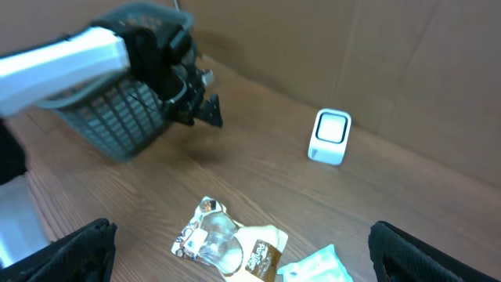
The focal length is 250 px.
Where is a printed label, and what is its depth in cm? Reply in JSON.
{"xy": [264, 254], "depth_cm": 53.0}
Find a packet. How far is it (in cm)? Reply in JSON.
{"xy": [230, 246], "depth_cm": 53.9}
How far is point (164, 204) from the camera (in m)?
0.653
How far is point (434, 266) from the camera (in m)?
0.064
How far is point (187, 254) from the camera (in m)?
0.549
